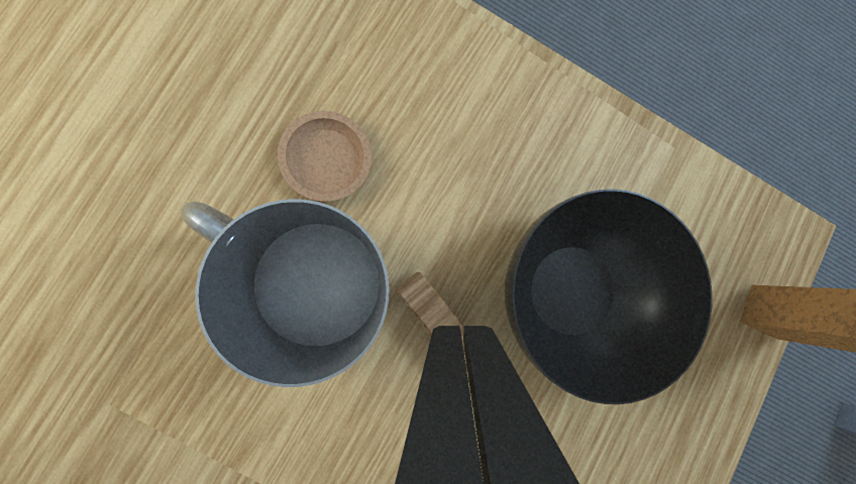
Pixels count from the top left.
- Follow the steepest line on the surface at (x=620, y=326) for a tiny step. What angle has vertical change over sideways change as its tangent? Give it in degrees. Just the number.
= 35
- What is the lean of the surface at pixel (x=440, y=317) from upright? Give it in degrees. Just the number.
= 90
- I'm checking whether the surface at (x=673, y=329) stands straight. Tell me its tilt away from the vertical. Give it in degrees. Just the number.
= 18
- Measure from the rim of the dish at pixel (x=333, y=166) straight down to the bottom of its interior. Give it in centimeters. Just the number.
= 0.7
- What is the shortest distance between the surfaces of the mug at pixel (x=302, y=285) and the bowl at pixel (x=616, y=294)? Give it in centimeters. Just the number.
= 6.6
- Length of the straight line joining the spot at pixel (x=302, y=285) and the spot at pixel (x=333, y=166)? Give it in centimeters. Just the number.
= 7.4
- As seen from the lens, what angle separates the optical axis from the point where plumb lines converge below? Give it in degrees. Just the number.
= 9
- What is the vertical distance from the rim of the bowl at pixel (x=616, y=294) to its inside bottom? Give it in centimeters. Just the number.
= 4.9
